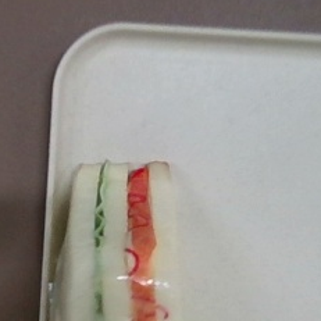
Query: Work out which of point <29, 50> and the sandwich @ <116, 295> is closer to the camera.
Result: sandwich @ <116, 295>
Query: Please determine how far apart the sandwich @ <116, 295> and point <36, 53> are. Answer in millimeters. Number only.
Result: 141
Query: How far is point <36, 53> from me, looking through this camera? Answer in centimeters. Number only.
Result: 28.9
